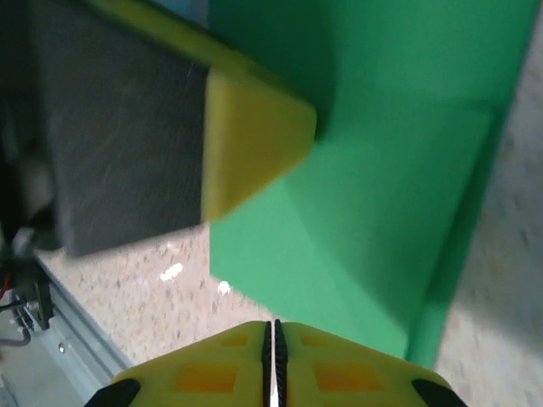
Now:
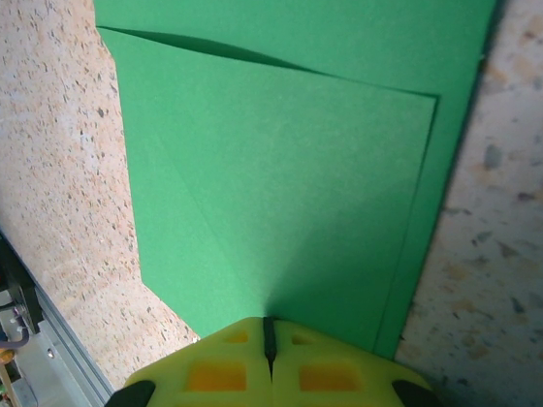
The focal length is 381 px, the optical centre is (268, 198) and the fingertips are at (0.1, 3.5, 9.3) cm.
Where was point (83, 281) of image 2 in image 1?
[122, 269]
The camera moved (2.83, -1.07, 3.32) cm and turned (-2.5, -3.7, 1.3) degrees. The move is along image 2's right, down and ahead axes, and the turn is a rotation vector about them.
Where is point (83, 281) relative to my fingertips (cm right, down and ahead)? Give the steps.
Match in image 1: (122, 269)
Lens distortion: small
Without the rotation = (122, 269) rotated by (2.5, 3.7, -1.3) degrees = (152, 253)
Shift in x = 152 - 83 = 69 px
Pixels from centre = 152 - 268 = -116 px
Depth = (focal length × move right - pixels from centre × move ahead) / shift = (381 × 2.83 - (-116) × 3.32) / 69 = (1078.23 - (-385.12)) / 69 = 1463.35 / 69 = 21.2 cm
Right of the camera = (x - centre x) × depth / focal length = (83 - 268) × 21.2 / 381 = -10.3 cm
Down from the camera = (y - centre y) × depth / focal length = (281 - 198) × 21.2 / 381 = 4.6 cm
Offset = (right, down, depth) - fingertips = (-10.3, 4.6, 21.2) - (0.1, 3.5, 9.3) = (-10.4, 1.1, 11.9) cm
If I closed now, would that point be between the fingertips? no
